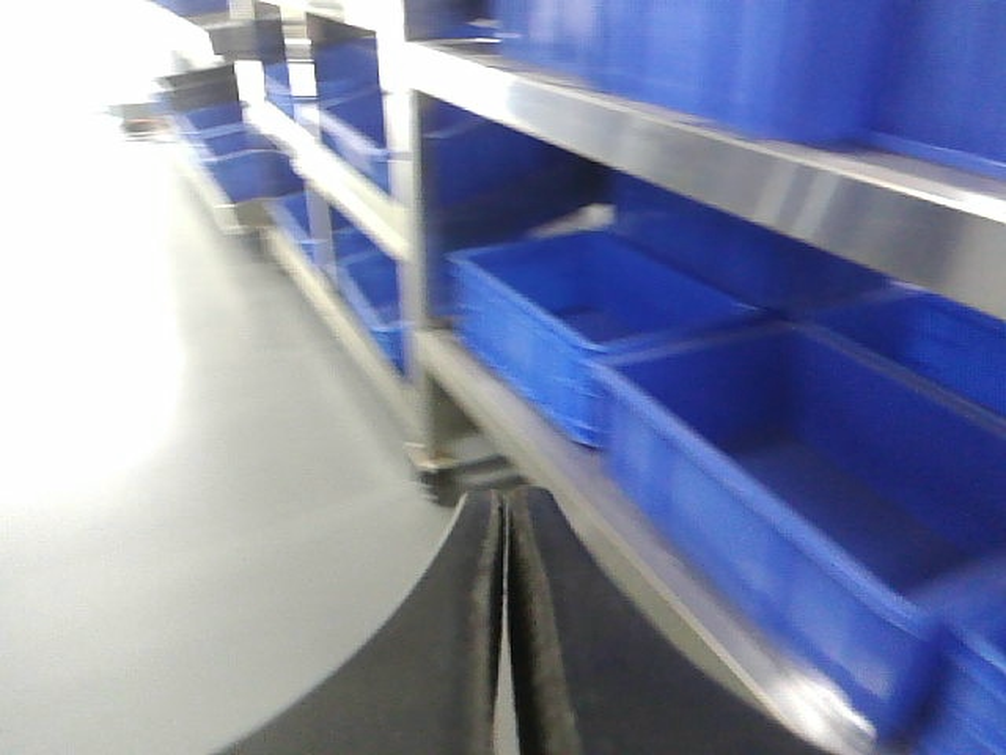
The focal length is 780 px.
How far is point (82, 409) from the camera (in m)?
1.997
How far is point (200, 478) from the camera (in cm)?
173.5
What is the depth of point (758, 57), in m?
0.651
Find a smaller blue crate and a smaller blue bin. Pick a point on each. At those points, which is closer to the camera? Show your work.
Smaller blue crate: at (631, 310), depth ≈ 126.3 cm
Smaller blue bin: at (368, 279), depth ≈ 212.0 cm
Compare the depths: 126.3 < 212.0
Closer to the camera: smaller blue crate
